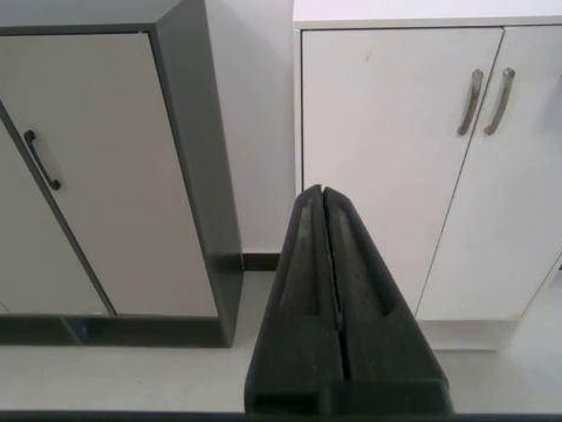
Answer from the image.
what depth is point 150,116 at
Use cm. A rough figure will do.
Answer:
63 centimetres
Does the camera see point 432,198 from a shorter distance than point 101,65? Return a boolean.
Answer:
False
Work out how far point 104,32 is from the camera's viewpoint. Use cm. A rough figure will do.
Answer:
55 centimetres
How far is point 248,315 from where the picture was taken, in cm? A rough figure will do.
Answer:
118 centimetres
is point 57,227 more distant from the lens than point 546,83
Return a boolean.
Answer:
True
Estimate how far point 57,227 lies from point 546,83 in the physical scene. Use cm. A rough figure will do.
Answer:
91 centimetres
